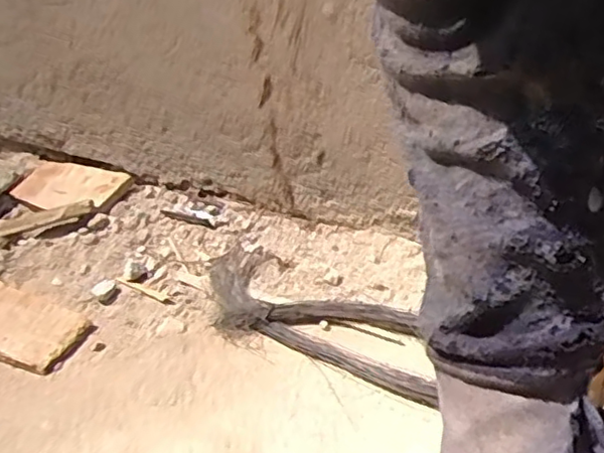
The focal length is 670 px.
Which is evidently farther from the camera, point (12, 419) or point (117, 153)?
point (117, 153)

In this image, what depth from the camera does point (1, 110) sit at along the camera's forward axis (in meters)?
1.09

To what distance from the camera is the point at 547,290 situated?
252 millimetres

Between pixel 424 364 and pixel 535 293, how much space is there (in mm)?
510

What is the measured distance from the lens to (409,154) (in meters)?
0.28

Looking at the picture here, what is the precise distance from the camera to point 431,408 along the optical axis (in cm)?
69.4

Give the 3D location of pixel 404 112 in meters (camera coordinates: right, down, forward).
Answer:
(0.044, -0.049, 0.284)

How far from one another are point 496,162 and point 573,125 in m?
0.03

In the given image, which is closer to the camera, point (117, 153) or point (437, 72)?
point (437, 72)

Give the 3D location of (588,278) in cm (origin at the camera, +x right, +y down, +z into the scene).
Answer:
(10.8, 1.9, 24.7)

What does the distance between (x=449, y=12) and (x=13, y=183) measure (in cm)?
95.3

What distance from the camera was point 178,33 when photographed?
2.926 feet

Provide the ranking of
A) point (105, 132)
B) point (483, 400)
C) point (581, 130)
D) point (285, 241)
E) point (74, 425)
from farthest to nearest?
point (105, 132)
point (285, 241)
point (74, 425)
point (483, 400)
point (581, 130)

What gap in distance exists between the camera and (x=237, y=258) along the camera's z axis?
89.3cm

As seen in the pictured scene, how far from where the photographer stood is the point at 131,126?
1.01 m

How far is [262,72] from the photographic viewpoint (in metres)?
0.87

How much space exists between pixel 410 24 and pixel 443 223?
7.9 centimetres

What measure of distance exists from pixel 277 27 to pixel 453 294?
2.048 ft

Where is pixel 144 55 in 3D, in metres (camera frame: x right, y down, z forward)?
(-0.219, -0.238, 0.941)

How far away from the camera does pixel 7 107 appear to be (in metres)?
1.08

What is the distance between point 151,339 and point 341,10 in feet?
1.46

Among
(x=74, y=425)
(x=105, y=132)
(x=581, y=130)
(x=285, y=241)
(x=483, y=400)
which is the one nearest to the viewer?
(x=581, y=130)

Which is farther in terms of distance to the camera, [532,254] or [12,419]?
[12,419]
